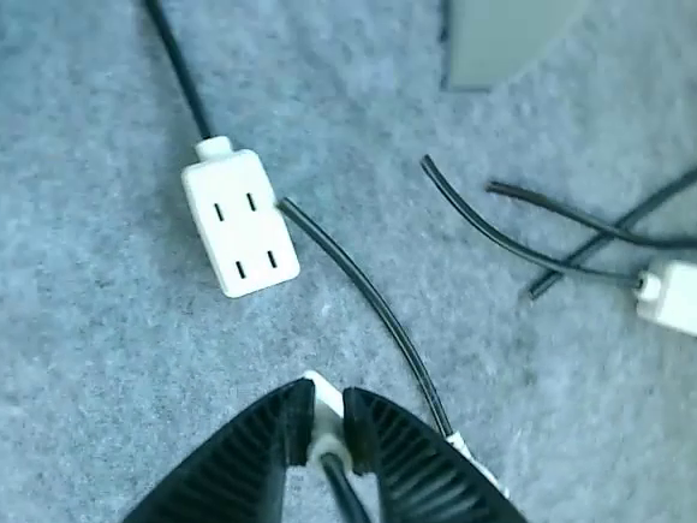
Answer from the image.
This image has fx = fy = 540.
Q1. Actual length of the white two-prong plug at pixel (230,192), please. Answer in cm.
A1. 5.6

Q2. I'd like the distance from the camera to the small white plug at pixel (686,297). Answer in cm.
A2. 24.5

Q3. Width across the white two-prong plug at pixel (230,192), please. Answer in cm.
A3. 2.9

